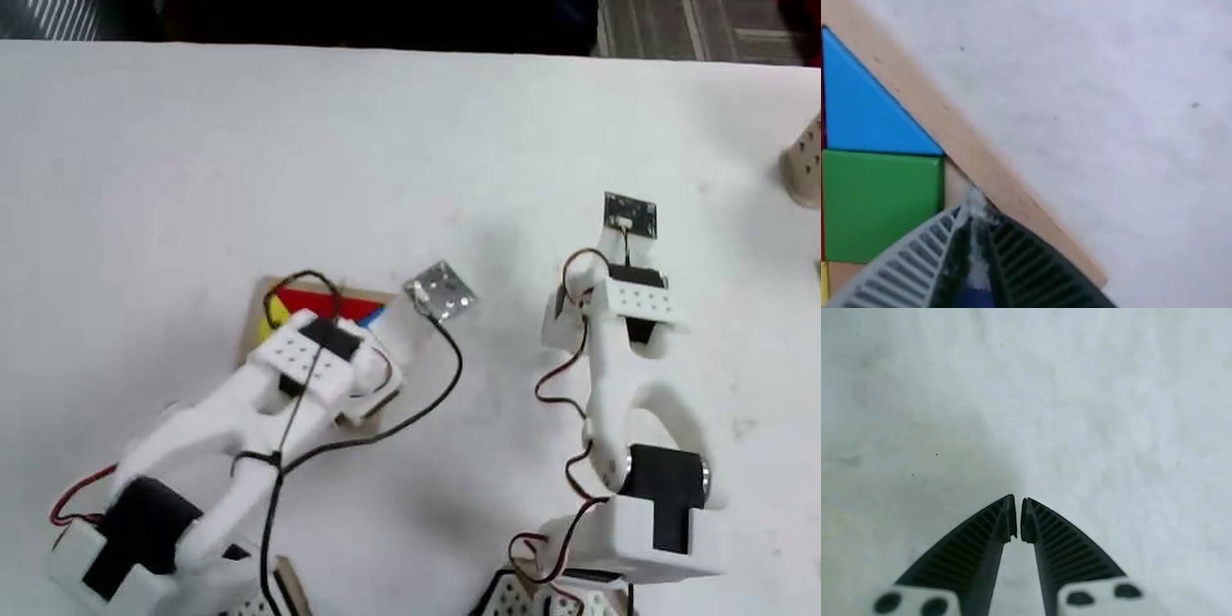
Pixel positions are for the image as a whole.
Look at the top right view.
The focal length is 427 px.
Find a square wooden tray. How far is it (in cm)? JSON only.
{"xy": [885, 62], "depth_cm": 11.8}
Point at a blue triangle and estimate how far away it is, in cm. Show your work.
Location: (867, 115)
Endpoints: (825, 144), (884, 89)
Apparent span = √((884 - 825)² + (144 - 89)²) = 81 px
Real span ≈ 2.4 cm
Depth = focal length × real span / apparent span = 427 × 2.4 / 81 = 12.7 cm
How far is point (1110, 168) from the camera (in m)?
0.126
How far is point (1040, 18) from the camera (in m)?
0.119
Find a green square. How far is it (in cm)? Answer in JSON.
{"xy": [880, 207], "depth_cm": 12.5}
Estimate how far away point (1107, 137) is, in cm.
12.4
